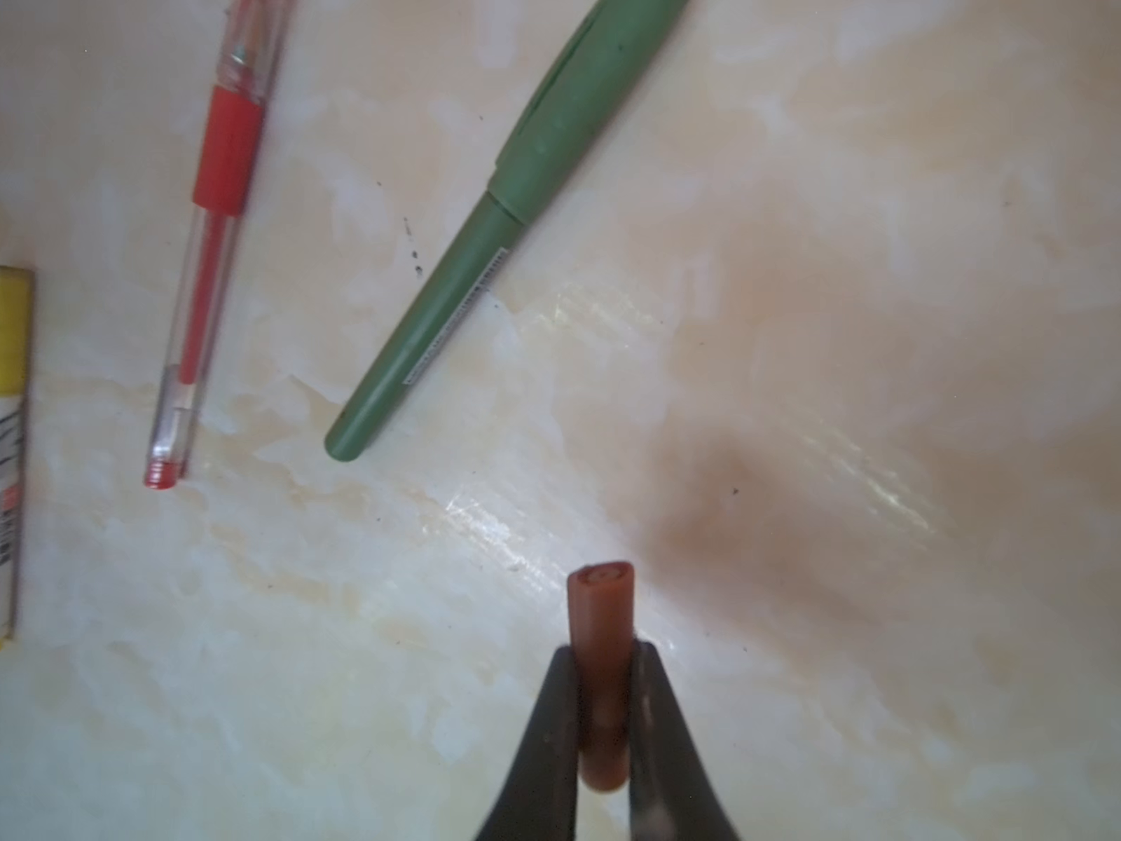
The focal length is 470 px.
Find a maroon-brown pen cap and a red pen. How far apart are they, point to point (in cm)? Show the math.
Maroon-brown pen cap: pixel (602, 619), depth ≈ 8.3 cm
Red pen: pixel (209, 277), depth ≈ 13.9 cm
Offset in the image plane ≈ 13.6 cm
Depth offset = 13.9 - 8.3 = 5.6 cm
Straight-line distance = √(offset in the image plane² + depth offset²) = √(13.6² + 5.6²) = 14.7 cm
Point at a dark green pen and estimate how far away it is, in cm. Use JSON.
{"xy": [475, 240], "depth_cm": 11.3}
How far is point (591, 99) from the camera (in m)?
0.104
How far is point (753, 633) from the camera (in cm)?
12.0
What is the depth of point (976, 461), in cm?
10.5
